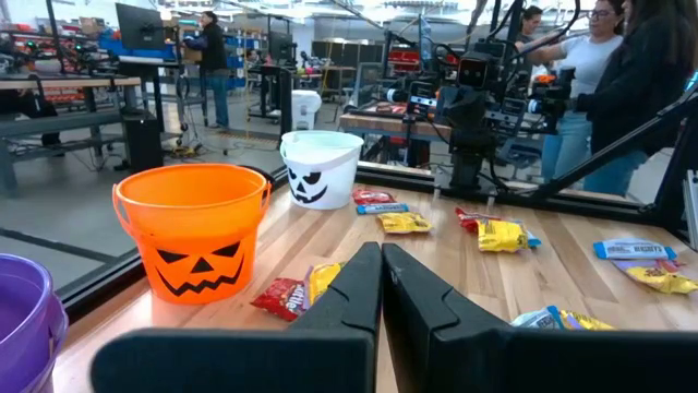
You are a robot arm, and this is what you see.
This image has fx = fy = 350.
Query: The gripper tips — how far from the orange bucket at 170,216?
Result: Around 266 millimeters, I'd say.
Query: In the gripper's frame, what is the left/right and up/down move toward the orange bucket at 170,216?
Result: The gripper should go 172 millimeters left and 66 millimeters down.
